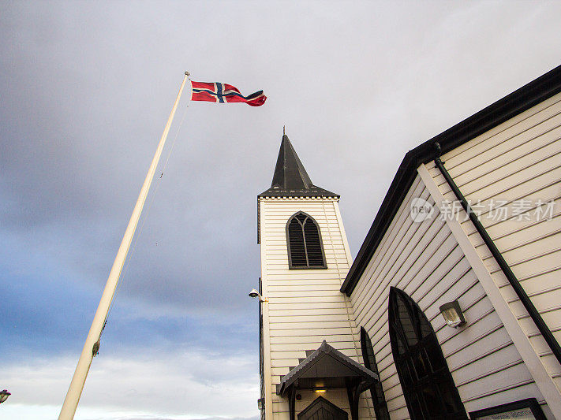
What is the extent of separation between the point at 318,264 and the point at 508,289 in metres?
7.33

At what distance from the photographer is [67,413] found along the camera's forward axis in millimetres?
2774

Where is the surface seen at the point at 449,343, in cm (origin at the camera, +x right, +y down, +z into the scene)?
(288, 229, 474)

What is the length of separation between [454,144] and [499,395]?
398cm

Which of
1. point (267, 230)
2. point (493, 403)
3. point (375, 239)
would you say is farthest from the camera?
point (267, 230)

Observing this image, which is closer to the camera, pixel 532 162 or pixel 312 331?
pixel 532 162

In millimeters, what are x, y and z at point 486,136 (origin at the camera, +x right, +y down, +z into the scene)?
(3650, -1301, 4950)

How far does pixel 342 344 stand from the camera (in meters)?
8.76

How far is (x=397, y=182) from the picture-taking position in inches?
243

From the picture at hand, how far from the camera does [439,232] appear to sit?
4.94 m

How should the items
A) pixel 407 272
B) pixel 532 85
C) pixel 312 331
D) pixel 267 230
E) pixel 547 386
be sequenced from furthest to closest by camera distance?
1. pixel 267 230
2. pixel 312 331
3. pixel 407 272
4. pixel 532 85
5. pixel 547 386

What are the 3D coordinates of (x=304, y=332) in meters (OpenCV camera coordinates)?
(0.80, 4.03, 8.89)

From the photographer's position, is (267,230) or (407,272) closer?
(407,272)

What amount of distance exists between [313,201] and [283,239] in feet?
8.60

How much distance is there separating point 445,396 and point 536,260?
294 centimetres

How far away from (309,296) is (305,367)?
3.35 meters

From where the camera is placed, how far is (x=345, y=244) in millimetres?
11491

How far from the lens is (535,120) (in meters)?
4.49

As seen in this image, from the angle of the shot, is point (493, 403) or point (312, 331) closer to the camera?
point (493, 403)

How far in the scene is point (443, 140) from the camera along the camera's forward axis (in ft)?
17.2

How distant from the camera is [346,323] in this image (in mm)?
9259

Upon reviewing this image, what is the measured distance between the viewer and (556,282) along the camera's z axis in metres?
3.48

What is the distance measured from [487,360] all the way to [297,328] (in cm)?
583
